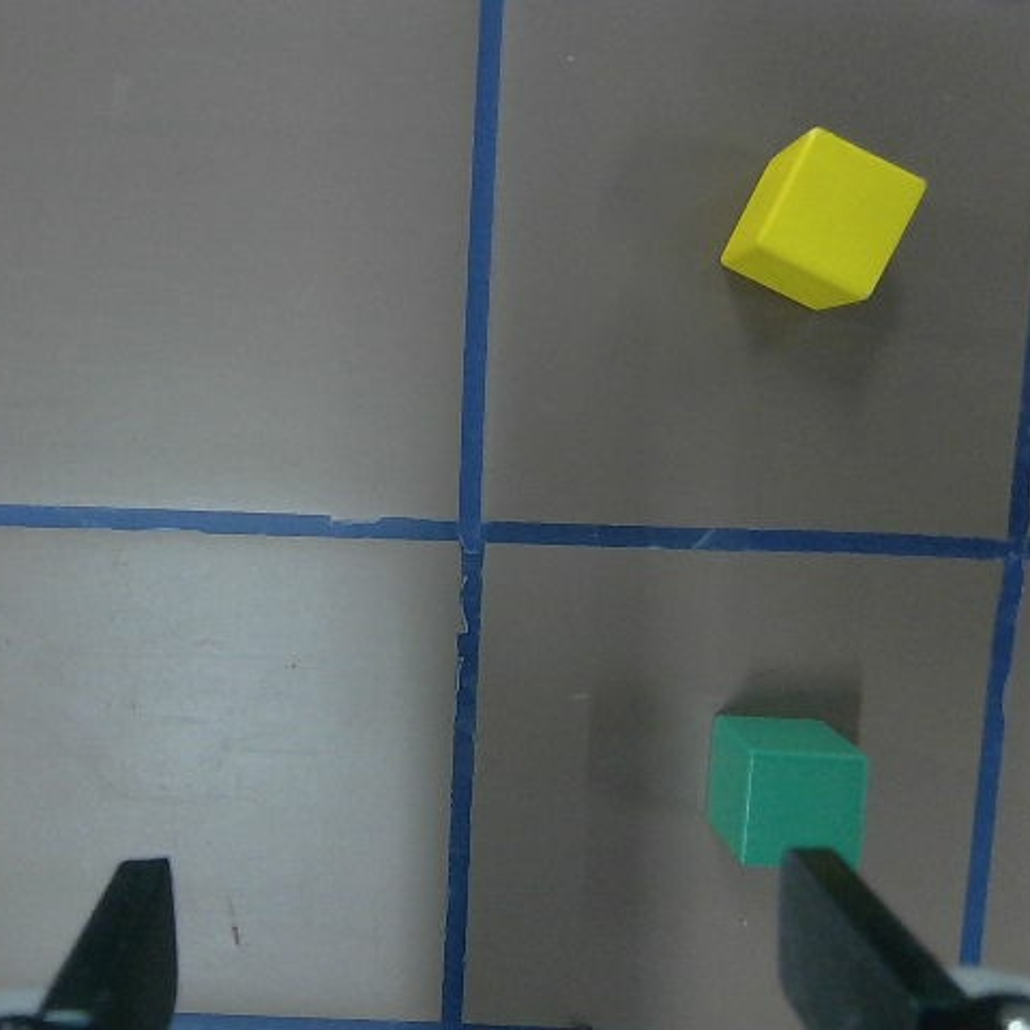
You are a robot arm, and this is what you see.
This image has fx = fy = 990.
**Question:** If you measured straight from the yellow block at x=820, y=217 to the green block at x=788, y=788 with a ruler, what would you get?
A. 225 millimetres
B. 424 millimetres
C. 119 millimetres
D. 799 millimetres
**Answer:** A

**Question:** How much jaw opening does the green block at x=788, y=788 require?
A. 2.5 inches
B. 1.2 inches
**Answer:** A

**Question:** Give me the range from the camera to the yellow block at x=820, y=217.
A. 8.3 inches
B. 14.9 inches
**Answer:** B

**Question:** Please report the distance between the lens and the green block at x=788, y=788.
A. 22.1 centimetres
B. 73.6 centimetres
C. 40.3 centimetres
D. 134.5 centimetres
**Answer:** C

